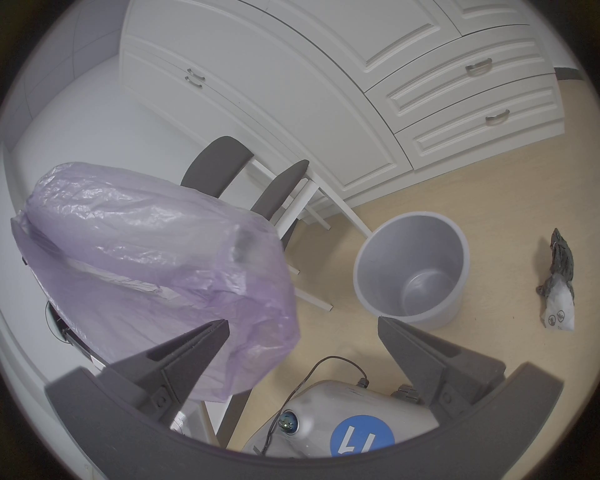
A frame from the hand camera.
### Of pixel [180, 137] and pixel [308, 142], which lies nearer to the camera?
pixel [308, 142]

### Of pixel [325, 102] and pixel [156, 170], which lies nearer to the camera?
pixel [325, 102]

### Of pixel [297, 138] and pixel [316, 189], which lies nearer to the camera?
pixel [316, 189]

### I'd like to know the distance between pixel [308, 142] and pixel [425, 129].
18.3 inches

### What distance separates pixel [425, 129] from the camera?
16.1 inches

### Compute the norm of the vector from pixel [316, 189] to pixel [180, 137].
47.2 inches

